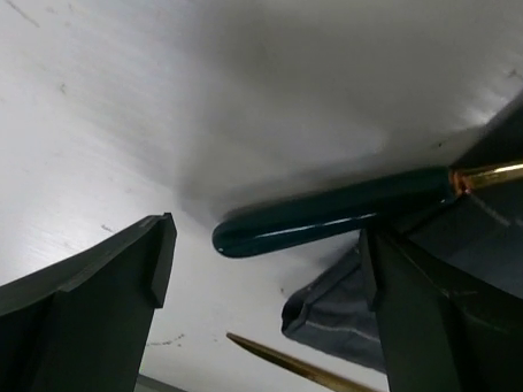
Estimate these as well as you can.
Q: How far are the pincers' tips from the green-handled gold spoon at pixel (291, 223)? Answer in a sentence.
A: The distance from the fingertips to the green-handled gold spoon at pixel (291, 223) is 0.4in.
